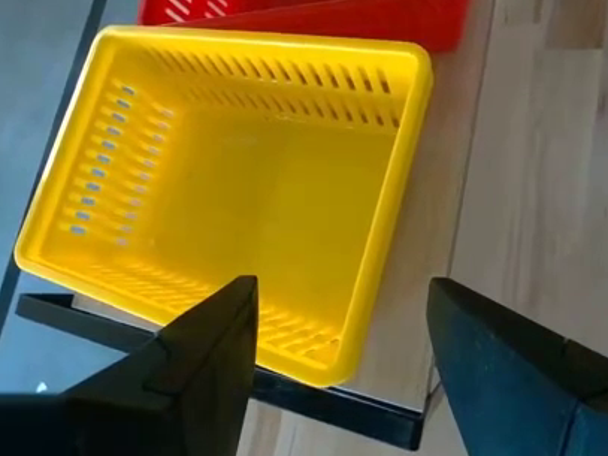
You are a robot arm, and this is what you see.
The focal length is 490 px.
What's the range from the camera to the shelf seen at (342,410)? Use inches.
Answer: Its depth is about 6.9 inches.
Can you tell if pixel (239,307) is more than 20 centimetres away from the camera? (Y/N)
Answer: N
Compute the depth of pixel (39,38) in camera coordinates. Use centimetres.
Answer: About 186.8 centimetres.
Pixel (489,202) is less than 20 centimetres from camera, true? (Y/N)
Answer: N
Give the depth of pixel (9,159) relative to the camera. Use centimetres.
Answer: It's roughly 178.0 centimetres from the lens.
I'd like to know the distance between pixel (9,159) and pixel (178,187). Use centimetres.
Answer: Roughly 184.7 centimetres in a straight line.
